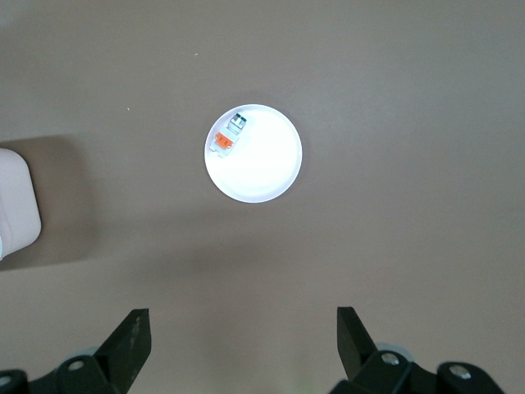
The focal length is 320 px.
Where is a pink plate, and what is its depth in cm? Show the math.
Position in the image: (262, 176)
Opposite edges: (253, 104), (253, 203)
Span in the image = 203 − 104 = 99 px
Physical span ≈ 18.6 cm
Distance from the camera = focal length × physical span / span in the image = 320 × 18.6 / 99 = 60.1 cm
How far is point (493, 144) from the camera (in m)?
0.602
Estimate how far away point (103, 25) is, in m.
0.592
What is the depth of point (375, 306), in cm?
65.0
